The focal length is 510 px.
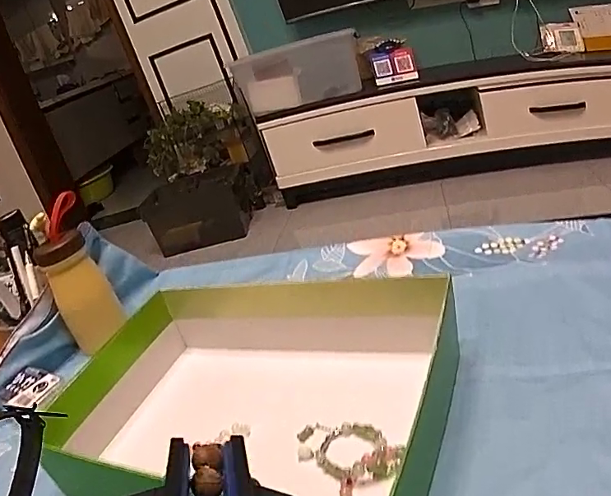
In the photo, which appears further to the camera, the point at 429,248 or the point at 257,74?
the point at 257,74

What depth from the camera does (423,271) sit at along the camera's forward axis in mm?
520

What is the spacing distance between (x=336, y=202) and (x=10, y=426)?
64.88 inches

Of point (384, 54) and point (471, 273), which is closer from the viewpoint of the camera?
point (471, 273)

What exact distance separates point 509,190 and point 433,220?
33.7cm

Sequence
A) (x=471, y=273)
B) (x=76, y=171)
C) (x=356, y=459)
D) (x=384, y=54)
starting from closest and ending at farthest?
(x=356, y=459), (x=471, y=273), (x=384, y=54), (x=76, y=171)

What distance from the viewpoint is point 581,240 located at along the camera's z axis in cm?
48.6

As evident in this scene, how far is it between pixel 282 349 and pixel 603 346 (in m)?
0.278

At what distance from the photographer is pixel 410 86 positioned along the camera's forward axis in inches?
68.68

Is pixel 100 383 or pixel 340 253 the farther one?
pixel 340 253

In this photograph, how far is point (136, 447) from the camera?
0.377 meters

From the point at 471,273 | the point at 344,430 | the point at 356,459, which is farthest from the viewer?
the point at 471,273

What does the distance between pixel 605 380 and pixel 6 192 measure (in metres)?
3.019

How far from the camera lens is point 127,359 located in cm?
41.8

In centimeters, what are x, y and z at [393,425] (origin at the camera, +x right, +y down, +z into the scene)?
(6.5, 12.1, 33.6)

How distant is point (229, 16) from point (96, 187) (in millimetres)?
1712

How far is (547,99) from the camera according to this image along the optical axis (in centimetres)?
165.7

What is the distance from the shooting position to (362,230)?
67.28 inches

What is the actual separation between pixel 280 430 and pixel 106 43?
4146 millimetres

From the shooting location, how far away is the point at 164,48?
2.087 meters

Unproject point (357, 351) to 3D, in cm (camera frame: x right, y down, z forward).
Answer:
(4.4, 8.5, 41.7)

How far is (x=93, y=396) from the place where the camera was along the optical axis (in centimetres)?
37.7

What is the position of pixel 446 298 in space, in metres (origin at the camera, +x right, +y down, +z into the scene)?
(0.095, 0.032, 0.330)
